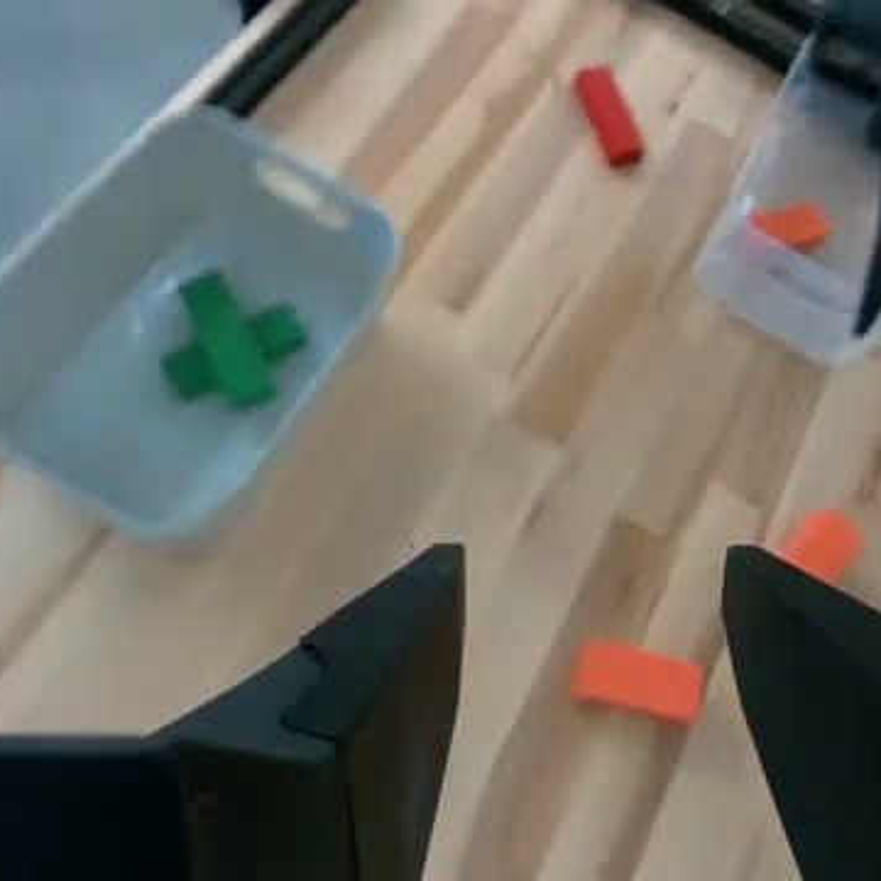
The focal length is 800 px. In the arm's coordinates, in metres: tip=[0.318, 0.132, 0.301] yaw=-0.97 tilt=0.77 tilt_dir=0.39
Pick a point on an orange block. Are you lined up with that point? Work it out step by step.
Orange block: at (637, 681)
Spot straight below the gripper: (431, 728)
Gap right in the image ≈ 0.099 m
Gap up in the image ≈ 0.022 m
Image right, in the arm's axes = (cos(yaw), sin(yaw)) = (cos(-0.97), sin(-0.97)) = (0.565, -0.825)
Image up, in the arm's axes = (-sin(yaw), cos(yaw)) = (0.825, 0.565)
Move = gap right × image right + gap up × image up = 0.099 × (0.565, -0.825) + 0.022 × (0.825, 0.565) = (0.074, -0.069) m
New position = tip + move = (0.318, 0.132) + (0.074, -0.069) = (0.392, 0.063) m
Distance to move = √(0.074² + (-0.069)²) = 0.101 m
Lined up (within 0.02 m)? 0.101 ≥ 0.02, so no
